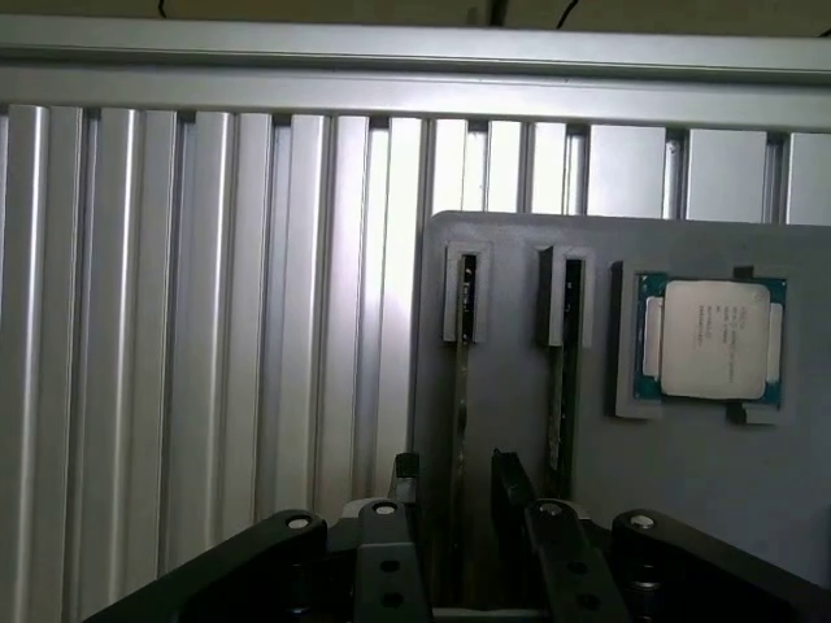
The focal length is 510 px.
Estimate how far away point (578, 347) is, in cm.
16.9
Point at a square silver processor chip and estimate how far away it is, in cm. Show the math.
Location: (717, 321)
Opposite edges: (712, 399), (718, 281)
Apparent span = sqrt((718 - 712)**2 + (399 - 281)**2) = 118 px
True span ~ 4.2 cm
Distance from the camera = focal length * true span / apparent span = 510 * 4.2 / 118 = 18.2 cm
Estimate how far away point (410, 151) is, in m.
0.206
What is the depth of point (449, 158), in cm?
20.5
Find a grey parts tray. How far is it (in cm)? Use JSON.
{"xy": [743, 474], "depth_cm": 19.4}
